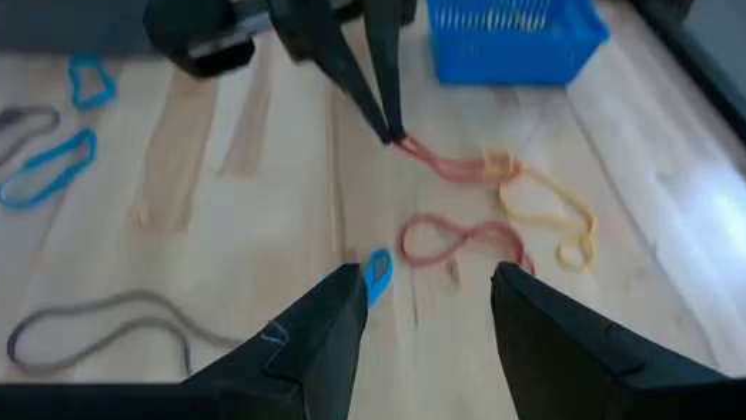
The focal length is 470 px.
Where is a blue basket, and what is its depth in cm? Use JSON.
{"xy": [494, 19], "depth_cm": 47.5}
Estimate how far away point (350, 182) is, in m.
0.34
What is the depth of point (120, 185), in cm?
32.5
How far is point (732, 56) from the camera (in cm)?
203.5
